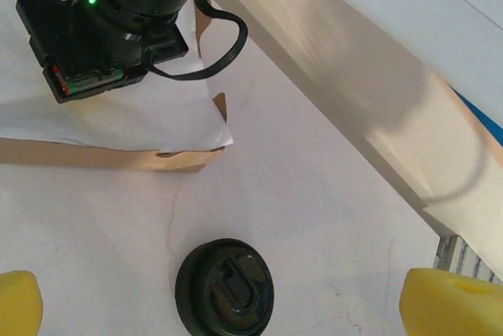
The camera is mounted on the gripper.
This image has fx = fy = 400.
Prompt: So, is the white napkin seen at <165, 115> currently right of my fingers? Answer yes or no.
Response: No.

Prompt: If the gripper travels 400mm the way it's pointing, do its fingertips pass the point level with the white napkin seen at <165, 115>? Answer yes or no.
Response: Yes.

